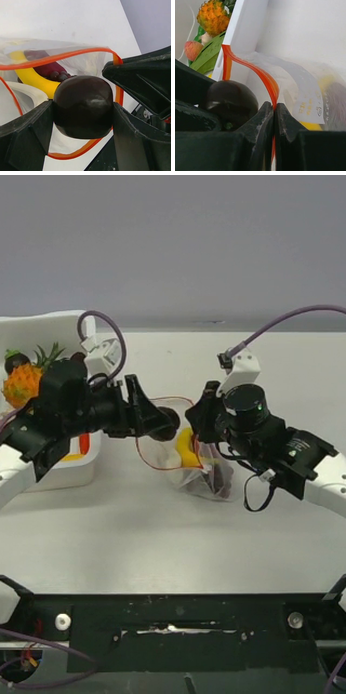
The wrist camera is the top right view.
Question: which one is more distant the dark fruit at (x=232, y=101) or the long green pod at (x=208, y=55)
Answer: long green pod

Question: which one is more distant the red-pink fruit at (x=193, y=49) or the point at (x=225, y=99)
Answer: red-pink fruit at (x=193, y=49)

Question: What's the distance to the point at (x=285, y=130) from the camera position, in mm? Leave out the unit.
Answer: 81

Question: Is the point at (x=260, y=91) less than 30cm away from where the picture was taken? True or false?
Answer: False.

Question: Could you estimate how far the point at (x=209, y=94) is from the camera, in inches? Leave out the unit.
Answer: 6.0

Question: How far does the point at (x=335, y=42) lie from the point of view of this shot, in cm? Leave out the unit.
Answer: 37.7

